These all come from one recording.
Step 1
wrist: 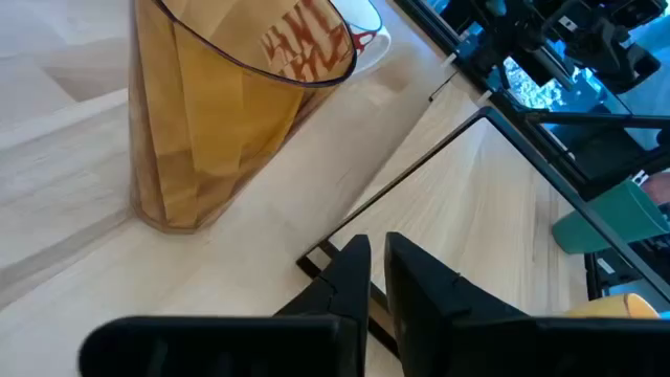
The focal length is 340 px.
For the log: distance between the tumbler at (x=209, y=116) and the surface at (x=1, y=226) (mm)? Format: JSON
{"estimate_mm": 145}
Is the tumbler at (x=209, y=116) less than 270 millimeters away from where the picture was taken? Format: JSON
{"estimate": true}
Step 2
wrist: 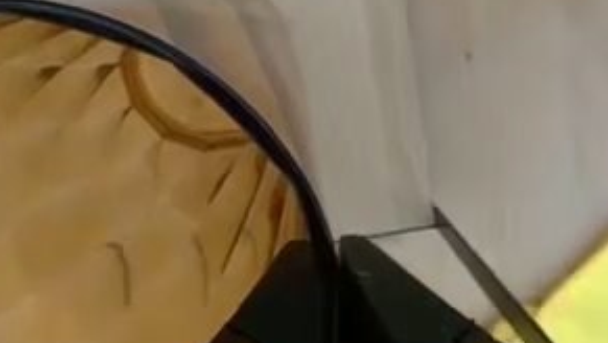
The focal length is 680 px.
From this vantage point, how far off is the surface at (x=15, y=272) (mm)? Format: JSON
{"estimate_mm": 137}
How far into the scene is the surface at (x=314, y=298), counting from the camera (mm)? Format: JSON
{"estimate_mm": 85}
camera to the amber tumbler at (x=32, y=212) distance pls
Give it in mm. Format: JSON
{"estimate_mm": 142}
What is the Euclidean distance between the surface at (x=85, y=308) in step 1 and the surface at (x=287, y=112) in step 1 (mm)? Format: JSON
{"estimate_mm": 156}
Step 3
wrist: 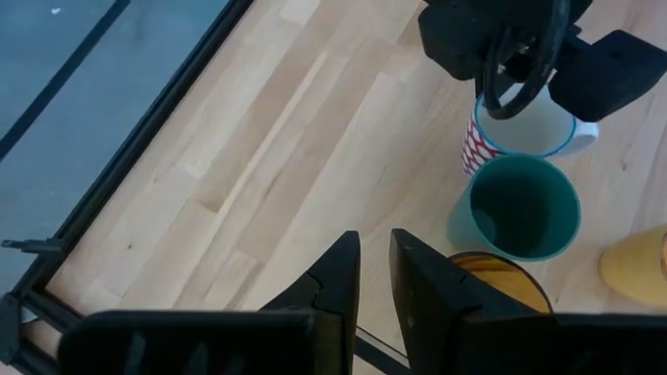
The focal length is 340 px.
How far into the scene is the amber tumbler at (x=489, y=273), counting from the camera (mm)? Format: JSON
{"estimate_mm": 247}
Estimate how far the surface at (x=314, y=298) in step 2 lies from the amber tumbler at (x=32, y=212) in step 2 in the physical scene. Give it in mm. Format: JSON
{"estimate_mm": 83}
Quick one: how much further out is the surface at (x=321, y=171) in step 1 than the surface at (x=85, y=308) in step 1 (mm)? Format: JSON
{"estimate_mm": 149}
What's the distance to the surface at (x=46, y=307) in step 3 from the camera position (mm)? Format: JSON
{"estimate_mm": 418}
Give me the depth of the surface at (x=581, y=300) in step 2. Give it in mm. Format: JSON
{"estimate_mm": 371}
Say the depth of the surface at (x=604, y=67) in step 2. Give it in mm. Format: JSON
{"estimate_mm": 352}
